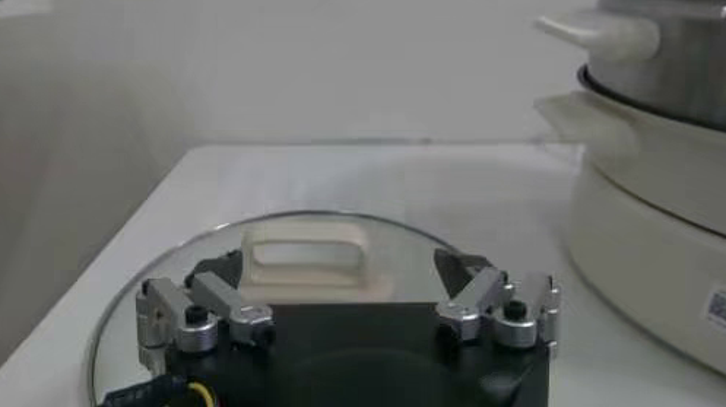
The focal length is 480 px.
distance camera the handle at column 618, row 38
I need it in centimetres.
About 27.3 centimetres.
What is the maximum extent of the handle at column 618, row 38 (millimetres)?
Around 80 millimetres, longest side.
